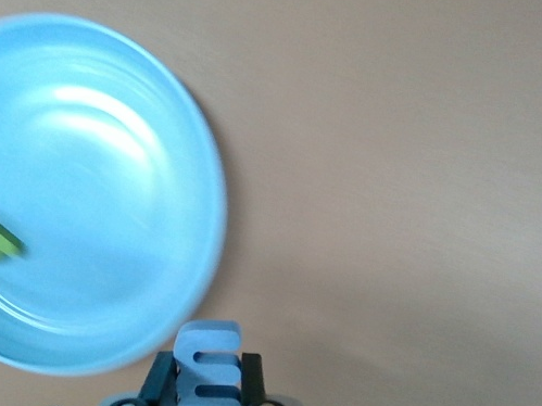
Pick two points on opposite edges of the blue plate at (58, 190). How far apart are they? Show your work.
Real size ≈ 19.8 cm
Edge pixels: (57, 15), (57, 373)
Apparent size = 373 − 15 = 358 px
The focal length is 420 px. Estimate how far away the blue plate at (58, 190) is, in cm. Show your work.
Depth = focal length × real size ÷ apparent size = 420 × 19.8 ÷ 358 = 23.2 cm
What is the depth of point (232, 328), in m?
0.144
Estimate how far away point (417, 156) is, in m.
0.235
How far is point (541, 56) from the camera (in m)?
0.222
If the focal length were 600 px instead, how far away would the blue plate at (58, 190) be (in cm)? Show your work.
Depth = focal length × real size ÷ apparent size = 600 × 19.8 ÷ 358 = 33.2 cm
